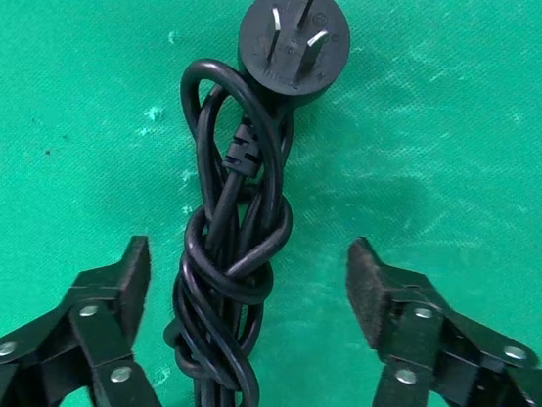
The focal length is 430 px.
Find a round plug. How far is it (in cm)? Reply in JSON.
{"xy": [282, 70], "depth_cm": 13.2}
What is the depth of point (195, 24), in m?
0.170
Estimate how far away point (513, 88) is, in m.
0.164
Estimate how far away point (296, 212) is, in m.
0.184
